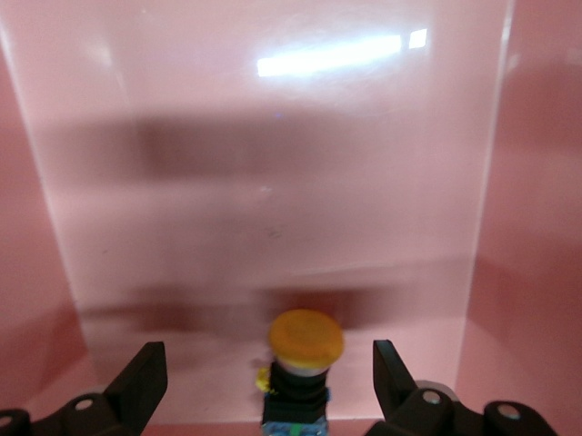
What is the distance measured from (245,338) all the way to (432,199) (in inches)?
5.05

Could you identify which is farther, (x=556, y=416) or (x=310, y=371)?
(x=310, y=371)

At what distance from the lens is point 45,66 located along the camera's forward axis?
0.155 meters

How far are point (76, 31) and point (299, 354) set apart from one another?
180 millimetres

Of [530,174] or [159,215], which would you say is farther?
[159,215]

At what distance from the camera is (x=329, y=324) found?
7.59 inches

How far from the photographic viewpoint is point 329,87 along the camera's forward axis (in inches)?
6.24

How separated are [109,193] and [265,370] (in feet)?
0.431

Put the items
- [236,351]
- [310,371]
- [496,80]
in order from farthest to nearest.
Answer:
[236,351] > [310,371] > [496,80]

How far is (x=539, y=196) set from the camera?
0.431 ft

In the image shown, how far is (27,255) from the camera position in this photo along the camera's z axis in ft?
0.559

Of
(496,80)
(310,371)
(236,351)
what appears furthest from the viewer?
(236,351)

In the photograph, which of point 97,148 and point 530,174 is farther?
point 97,148

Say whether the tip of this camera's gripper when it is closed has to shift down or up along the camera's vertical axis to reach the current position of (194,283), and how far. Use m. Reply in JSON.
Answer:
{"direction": "up", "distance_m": 0.025}

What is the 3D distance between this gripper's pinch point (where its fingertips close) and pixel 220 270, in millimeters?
50

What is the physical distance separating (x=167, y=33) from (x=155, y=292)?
13.0 centimetres

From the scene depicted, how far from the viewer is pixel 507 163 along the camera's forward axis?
151 millimetres

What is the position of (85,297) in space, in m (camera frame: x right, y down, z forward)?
(-0.116, 0.044, 0.195)

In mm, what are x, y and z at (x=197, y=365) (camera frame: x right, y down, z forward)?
(-57, 88, 210)

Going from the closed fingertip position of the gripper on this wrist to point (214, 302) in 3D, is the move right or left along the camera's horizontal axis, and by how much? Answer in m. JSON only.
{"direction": "left", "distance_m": 0.033}

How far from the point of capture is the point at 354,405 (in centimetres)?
21.9

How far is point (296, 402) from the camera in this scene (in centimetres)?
18.5

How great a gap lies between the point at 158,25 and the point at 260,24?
0.143 ft

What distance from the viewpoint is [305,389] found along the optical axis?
0.606 feet

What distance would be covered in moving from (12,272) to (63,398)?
0.081m

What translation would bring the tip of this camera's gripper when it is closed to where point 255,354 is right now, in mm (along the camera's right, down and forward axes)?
(-11, 20, 43)

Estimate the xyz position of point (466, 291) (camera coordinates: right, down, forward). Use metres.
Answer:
(0.094, 0.039, 0.190)
